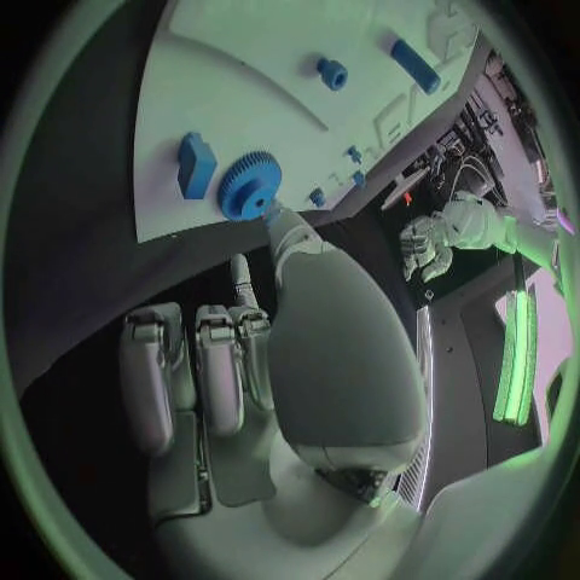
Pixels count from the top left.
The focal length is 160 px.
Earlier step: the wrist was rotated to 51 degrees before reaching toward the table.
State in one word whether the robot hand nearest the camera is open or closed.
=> Open
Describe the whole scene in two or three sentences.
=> A grey robotic hand with jointed fingers fills the lower part of a round fisheye view, reaching toward a pale surface. Several blue parts rest on that surface, including a toothed wheel, a block and some cylindrical pieces. Another pale robotic hand is visible on the right, with a bright green strip below it.
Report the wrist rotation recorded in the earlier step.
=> The wrist was rotated to 51 degrees.
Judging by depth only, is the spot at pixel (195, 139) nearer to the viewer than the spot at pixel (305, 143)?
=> Yes.
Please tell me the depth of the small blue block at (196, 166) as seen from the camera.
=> Approximately 62 mm.
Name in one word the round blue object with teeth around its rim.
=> Gear
